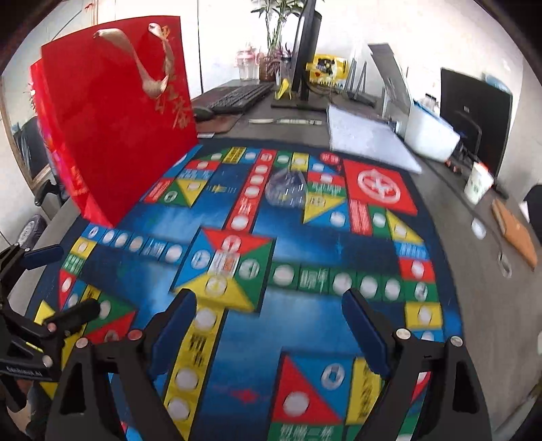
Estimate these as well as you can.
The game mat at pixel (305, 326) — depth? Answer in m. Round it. about 0.17 m
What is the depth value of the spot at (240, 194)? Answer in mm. about 282 mm
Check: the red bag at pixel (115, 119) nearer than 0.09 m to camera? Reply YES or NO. NO
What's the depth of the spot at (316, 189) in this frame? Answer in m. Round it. about 0.29 m
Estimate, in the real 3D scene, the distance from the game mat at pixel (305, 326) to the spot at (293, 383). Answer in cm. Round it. about 5 cm
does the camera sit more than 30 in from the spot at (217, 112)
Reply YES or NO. NO
